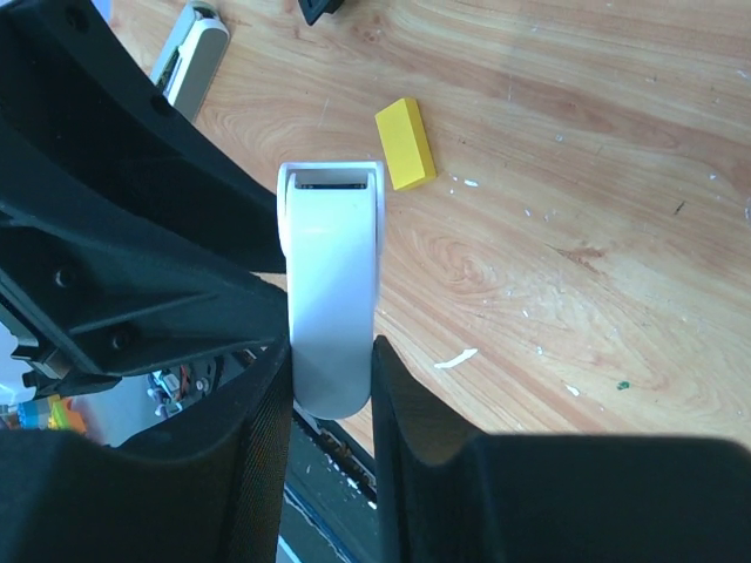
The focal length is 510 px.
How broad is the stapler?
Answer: Maybe 0.023 m.
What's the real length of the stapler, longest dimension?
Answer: It measures roughly 0.071 m.
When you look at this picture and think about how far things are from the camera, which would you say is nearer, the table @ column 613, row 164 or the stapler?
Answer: The stapler, I think.
